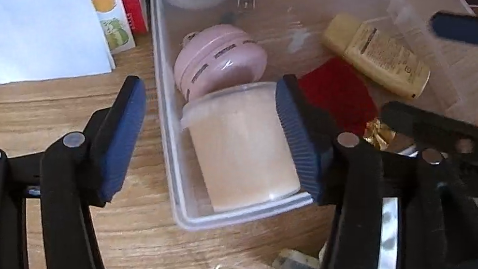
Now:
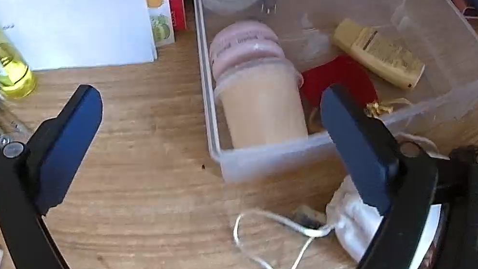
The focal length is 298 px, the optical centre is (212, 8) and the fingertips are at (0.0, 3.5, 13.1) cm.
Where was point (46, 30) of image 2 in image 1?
out of view
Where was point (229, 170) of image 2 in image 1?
[201, 226]
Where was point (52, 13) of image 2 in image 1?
out of view
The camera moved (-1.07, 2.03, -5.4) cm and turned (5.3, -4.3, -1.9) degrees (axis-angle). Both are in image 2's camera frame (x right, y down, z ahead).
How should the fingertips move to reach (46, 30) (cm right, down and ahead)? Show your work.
Same point in image 1: out of view, so can't triangulate
Depth by eye ≈ 25.3 cm
Right of the camera ≈ -15.9 cm
Down from the camera ≈ 2.1 cm
Offset = (right, down, depth) - fingertips = (-15.9, 2.1, 25.3) - (0.0, 3.5, 13.1) = (-15.9, -1.4, 12.2) cm
Would closing now pinch that exact spot? no
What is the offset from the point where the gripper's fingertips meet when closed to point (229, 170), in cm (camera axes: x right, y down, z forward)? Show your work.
Same point in image 1: (201, 226)
Lens distortion: too large to triangulate
Depth by eye ≈ 18.0 cm
Right of the camera ≈ 1.2 cm
Down from the camera ≈ 10.9 cm
Offset = (right, down, depth) - fingertips = (1.2, 10.9, 18.0) - (0.0, 3.5, 13.1) = (1.2, 7.4, 4.9) cm
Would closing now pinch that exact spot? no
